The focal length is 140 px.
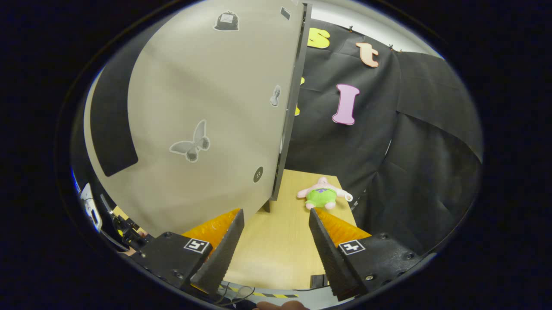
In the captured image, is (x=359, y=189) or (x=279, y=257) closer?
(x=279, y=257)

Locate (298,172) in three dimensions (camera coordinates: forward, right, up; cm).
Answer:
(78.5, 12.8, -9.4)

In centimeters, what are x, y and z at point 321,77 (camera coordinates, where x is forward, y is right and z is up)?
(64.3, 26.2, 53.6)

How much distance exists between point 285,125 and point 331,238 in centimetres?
27.8

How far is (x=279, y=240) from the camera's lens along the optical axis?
370mm

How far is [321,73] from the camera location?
24.95 inches

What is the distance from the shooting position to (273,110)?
24.1 cm

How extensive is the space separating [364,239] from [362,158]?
90.2 centimetres

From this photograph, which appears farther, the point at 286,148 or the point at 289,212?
the point at 289,212

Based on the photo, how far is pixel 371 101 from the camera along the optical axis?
2.089 feet

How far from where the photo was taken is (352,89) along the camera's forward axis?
630 mm

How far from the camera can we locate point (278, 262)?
0.29 m

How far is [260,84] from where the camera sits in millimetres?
177

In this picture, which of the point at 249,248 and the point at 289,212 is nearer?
the point at 249,248

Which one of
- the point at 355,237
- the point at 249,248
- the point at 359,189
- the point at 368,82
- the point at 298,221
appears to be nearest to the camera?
the point at 355,237

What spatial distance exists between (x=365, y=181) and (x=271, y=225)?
0.83 metres

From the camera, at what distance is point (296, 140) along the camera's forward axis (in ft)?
2.72

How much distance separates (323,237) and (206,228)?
102mm

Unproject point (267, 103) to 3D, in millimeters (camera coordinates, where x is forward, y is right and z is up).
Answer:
(215, -15, 104)

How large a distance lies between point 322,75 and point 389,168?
0.82 m

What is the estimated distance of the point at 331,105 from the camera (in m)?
0.70

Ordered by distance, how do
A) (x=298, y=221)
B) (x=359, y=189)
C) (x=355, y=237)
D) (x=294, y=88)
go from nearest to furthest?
(x=355, y=237) → (x=294, y=88) → (x=298, y=221) → (x=359, y=189)

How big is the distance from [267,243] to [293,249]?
0.09 m
